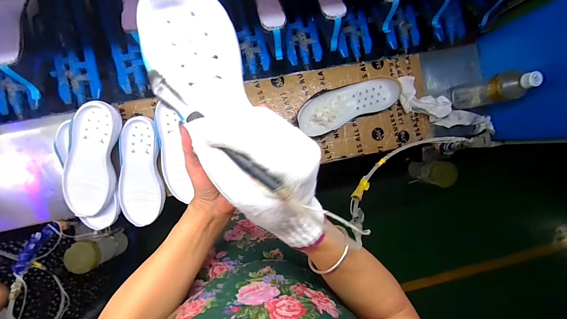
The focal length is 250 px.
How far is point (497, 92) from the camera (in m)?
0.57
